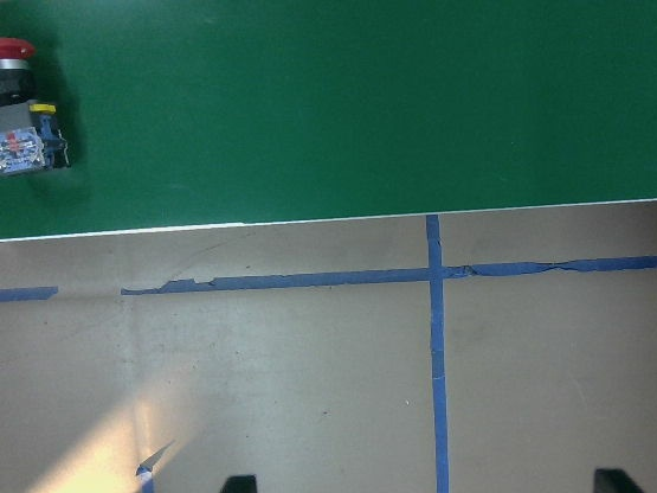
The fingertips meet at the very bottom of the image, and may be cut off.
For a straight-on approach to the red cap, shift the end effector 231 mm left and 179 mm up.
Along the tool axis, the red cap sits beyond the tool tip by 186 mm.
